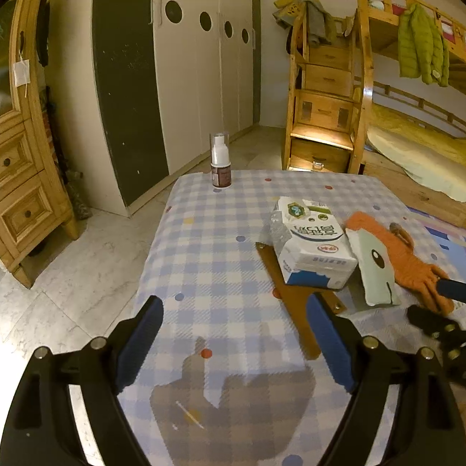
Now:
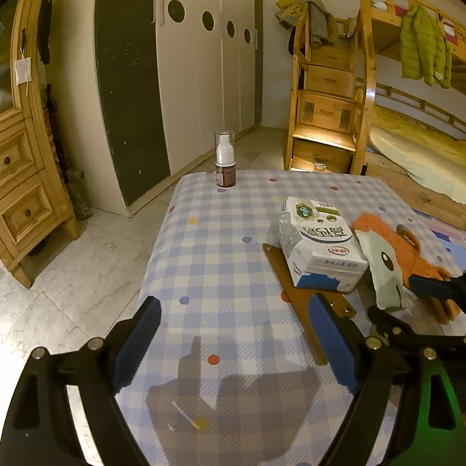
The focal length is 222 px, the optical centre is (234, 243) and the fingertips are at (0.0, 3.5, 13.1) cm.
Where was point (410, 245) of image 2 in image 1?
[403, 243]
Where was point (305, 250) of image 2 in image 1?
[294, 248]
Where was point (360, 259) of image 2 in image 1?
[349, 256]
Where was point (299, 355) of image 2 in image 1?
[289, 351]
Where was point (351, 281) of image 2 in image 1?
[341, 278]
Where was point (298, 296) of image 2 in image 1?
[289, 293]
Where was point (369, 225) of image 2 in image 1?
[362, 223]
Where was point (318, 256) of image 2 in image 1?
[307, 254]
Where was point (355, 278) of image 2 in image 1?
[345, 275]
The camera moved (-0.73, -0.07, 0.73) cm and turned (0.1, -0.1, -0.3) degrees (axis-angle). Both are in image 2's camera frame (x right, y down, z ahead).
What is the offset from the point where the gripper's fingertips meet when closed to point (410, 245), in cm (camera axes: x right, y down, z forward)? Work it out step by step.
Match in image 1: (403, 243)
Lens distortion: too large to triangulate
Depth by eye ≈ 23.3 cm
Right of the camera ≈ 24.2 cm
Down from the camera ≈ 0.3 cm
Offset = (right, down, depth) - fingertips = (24.2, 0.3, 23.3) - (0.0, 3.5, 13.1) = (24.2, -3.2, 10.2) cm
Would the fingertips close on that exact spot? no
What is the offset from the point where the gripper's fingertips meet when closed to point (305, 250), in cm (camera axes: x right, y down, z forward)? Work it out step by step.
Match in image 1: (294, 248)
Lens distortion: small
Without the rotation = (294, 248) rotated by (-0.1, 0.1, 0.3) degrees = (294, 249)
Shift in x = 294 - 305 = -11 px
Pixels from centre = 294 - 234 = 60 px
Depth = (focal length · move right - pixels from centre · move ahead) / shift = (222 · (-0.73) - 60 · 0.73) / (-11) = (-162.06 - 43.8) / (-11) = -205.86 / (-11) = 18.7 cm
Right of the camera ≈ 6.2 cm
Down from the camera ≈ 0.6 cm
Offset = (right, down, depth) - fingertips = (6.2, 0.6, 18.7) - (0.0, 3.5, 13.1) = (6.2, -2.9, 5.6) cm
Would the fingertips close on that exact spot? no
